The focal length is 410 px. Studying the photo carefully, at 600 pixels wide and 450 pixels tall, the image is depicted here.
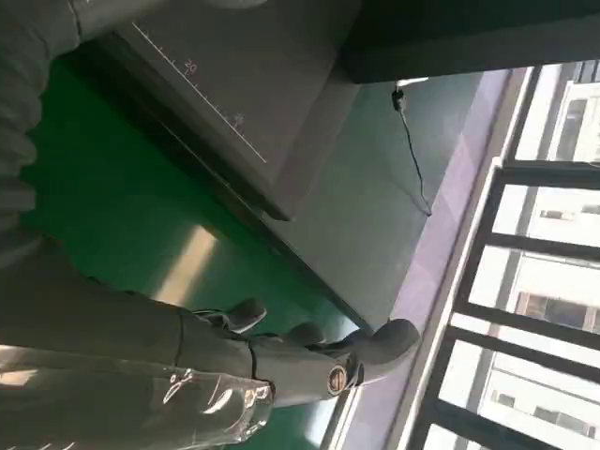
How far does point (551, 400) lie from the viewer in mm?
1817

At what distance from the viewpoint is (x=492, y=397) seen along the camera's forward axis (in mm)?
1936

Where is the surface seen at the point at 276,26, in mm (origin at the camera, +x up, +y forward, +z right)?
(132, 271, -16)

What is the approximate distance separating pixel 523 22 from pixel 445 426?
2033 mm

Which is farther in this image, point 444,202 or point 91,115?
point 444,202

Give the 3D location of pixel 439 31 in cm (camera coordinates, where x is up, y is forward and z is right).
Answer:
(13.2, 27.3, 9.5)

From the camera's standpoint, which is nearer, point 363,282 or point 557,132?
point 363,282

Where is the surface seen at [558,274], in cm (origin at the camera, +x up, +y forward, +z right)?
(-25.1, 201.1, 131.8)

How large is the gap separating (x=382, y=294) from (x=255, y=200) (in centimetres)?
26.0

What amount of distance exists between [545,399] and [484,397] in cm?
26.5

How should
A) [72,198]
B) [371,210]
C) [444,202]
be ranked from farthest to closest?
[444,202]
[371,210]
[72,198]

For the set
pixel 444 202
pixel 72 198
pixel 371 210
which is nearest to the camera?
pixel 72 198

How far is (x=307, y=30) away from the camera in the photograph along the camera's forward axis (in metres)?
0.29

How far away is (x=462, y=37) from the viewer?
0.26 meters

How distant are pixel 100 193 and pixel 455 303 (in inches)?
80.56

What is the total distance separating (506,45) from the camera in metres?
0.25

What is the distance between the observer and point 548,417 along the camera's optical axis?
180.1cm

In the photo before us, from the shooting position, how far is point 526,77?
2.09 meters

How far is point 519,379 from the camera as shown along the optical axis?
1.91 m

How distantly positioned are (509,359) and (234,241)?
2.02m

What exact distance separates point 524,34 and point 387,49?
0.300 feet

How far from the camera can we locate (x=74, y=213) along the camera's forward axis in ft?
0.88
